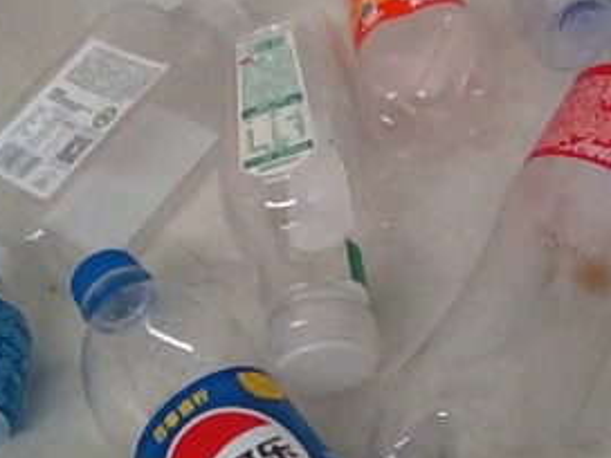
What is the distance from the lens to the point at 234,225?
0.353 metres

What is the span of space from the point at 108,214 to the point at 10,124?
0.069 metres

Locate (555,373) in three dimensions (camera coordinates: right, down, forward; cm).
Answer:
(7.8, 4.5, 27.2)

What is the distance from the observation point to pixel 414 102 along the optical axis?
0.355 meters

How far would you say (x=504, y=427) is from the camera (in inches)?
10.24

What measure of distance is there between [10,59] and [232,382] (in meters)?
0.341

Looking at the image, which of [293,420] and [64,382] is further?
[64,382]

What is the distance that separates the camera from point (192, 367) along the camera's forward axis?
11.85 inches

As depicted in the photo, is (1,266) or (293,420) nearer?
(293,420)

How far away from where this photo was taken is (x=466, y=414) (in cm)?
25.9

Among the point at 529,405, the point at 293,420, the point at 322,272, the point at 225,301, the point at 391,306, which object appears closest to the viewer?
the point at 529,405

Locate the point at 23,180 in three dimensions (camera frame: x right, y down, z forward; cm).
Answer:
(-12.5, -2.2, 39.8)

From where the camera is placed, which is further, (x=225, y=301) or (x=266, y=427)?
(x=225, y=301)

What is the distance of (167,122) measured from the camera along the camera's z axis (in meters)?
0.417

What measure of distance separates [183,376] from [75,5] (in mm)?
343

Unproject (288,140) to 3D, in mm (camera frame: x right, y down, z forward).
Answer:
(-6, -35, 345)

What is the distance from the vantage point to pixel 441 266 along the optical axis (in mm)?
358

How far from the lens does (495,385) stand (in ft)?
0.871

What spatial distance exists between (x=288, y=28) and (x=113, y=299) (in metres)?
0.136

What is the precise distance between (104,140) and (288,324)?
135 mm

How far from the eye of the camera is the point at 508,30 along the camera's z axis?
0.419m

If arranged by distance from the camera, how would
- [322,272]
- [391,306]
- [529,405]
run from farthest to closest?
[391,306]
[322,272]
[529,405]

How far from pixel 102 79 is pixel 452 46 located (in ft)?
0.555
